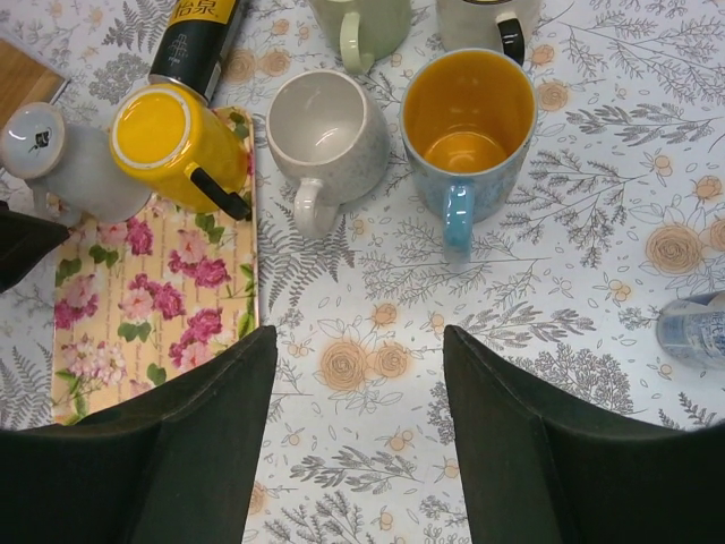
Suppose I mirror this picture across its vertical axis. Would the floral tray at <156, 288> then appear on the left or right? Right.
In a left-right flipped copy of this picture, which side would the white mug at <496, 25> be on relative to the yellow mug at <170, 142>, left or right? Left.
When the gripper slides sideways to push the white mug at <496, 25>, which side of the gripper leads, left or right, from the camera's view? Right.
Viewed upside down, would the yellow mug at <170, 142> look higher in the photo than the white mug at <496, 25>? Yes.
